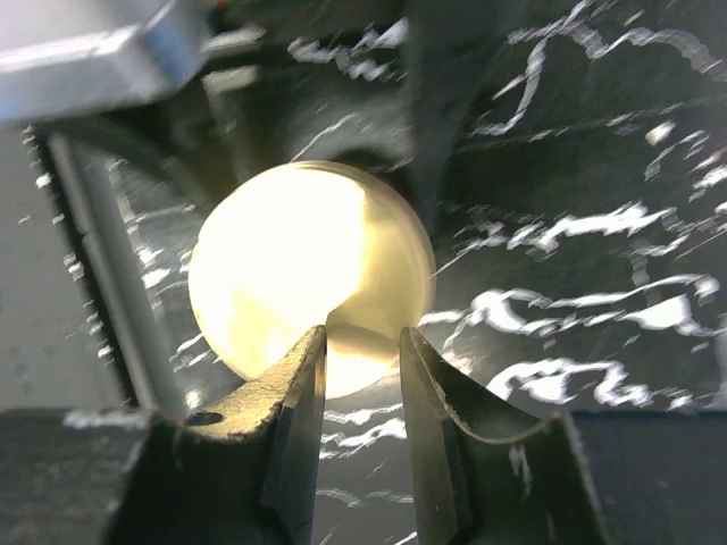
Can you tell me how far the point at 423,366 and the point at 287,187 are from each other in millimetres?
74

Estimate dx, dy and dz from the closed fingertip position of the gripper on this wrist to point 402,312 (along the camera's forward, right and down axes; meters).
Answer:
(0.000, 0.013, -0.008)

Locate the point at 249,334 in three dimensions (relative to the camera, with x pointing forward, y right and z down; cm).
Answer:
(15.9, -4.2, 2.0)

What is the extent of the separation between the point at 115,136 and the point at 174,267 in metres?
0.123

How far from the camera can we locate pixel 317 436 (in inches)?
4.68

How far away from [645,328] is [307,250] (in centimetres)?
16.3

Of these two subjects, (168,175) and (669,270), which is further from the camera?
(669,270)

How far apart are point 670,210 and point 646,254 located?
21 mm

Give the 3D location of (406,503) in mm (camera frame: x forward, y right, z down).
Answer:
(252, 22, 129)

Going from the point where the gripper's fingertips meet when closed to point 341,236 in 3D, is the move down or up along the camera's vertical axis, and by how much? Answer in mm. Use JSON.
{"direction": "up", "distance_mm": 33}

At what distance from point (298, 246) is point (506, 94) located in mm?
115

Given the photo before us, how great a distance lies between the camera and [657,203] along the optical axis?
19.1cm

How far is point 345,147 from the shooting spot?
207mm

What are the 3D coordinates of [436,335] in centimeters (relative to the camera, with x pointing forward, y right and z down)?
(22.3, 3.4, 2.9)

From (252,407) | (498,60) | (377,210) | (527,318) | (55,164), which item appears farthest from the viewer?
(55,164)

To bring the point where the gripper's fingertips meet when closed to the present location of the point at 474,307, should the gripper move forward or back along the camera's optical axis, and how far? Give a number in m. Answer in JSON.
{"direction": "forward", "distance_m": 0.067}

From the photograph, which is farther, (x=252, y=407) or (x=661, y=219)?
(x=661, y=219)

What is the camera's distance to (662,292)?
19.9 centimetres

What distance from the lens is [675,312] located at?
0.658 feet

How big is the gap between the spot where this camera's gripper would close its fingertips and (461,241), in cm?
8.4

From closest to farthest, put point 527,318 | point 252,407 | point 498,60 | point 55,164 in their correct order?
point 252,407, point 498,60, point 527,318, point 55,164

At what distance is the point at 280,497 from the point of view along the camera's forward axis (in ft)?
0.238

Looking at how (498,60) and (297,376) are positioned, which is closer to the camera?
(297,376)

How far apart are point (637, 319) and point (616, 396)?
0.040m

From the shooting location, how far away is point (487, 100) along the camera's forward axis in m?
0.192

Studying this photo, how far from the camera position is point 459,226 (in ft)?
0.681

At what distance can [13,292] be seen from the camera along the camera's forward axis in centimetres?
25.7
